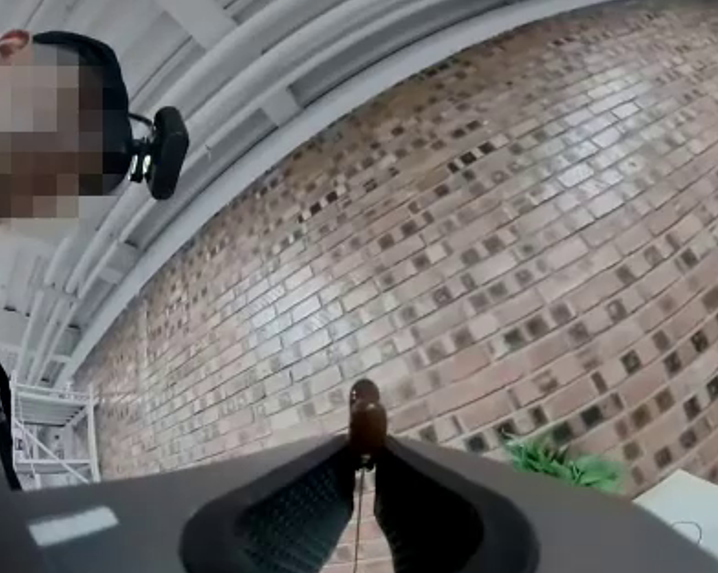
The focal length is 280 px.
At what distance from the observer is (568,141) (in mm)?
675

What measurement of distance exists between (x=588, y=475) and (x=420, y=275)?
597mm

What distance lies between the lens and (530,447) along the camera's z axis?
41.2 cm

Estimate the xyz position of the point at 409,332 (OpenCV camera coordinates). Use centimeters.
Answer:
(13.3, 12.1, 71.4)

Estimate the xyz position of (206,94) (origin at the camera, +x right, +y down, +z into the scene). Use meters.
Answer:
(-0.799, -1.013, 1.194)

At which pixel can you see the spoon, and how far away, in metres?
(363, 414), 0.094 metres

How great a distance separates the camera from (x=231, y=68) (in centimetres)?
110.8

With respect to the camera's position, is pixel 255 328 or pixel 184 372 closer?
pixel 255 328

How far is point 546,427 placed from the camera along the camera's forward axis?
49.8cm

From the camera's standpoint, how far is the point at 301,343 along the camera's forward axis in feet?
2.798

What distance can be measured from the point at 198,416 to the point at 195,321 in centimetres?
41.9

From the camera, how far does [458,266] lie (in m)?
0.713

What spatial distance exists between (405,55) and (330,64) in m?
0.424

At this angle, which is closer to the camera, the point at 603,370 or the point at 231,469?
the point at 231,469

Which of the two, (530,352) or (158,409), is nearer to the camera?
(530,352)

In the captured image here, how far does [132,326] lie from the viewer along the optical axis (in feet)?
4.776

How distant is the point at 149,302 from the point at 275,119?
126.9 centimetres

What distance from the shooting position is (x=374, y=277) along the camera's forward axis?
0.813 m
